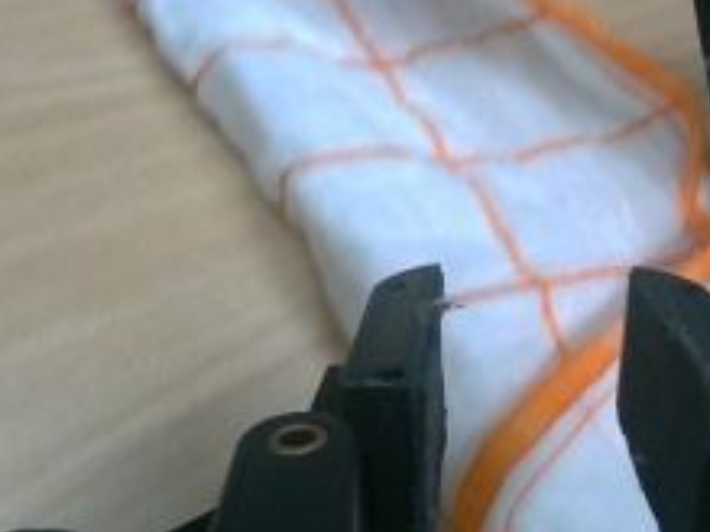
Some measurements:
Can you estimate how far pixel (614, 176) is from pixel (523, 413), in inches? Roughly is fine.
4
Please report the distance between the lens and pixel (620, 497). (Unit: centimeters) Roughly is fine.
14
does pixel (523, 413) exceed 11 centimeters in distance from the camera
Yes
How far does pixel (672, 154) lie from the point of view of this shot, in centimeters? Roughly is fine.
22
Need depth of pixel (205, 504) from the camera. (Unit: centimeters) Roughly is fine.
14
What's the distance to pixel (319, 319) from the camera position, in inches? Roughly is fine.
7
